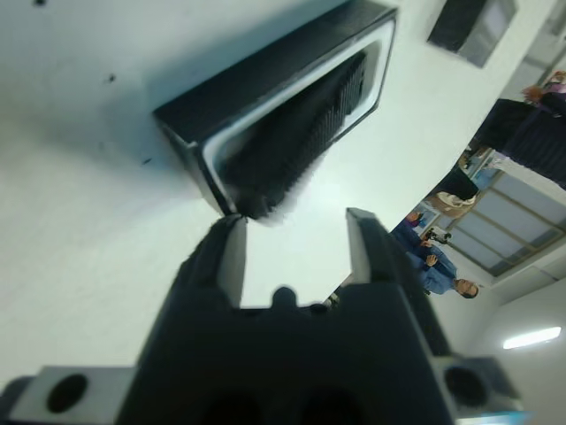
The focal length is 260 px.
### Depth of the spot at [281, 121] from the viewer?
roughly 9.8 centimeters

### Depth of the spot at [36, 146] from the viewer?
roughly 6.8 centimeters

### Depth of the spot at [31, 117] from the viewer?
roughly 6.4 centimeters

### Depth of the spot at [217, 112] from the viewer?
roughly 8.2 centimeters

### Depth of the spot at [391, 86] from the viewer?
roughly 19.4 centimeters

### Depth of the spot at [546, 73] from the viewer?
roughly 193.2 centimeters

